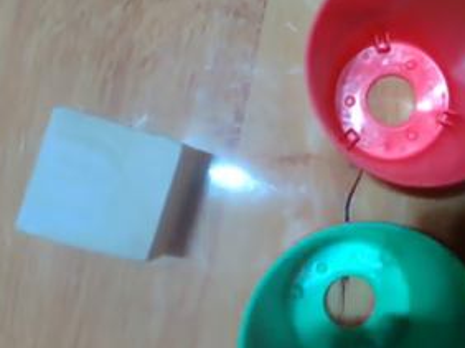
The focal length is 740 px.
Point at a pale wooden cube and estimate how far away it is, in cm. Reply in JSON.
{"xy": [111, 183], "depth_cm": 27.1}
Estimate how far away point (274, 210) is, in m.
0.33
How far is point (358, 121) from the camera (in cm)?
32.7
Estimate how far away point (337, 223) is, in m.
0.33
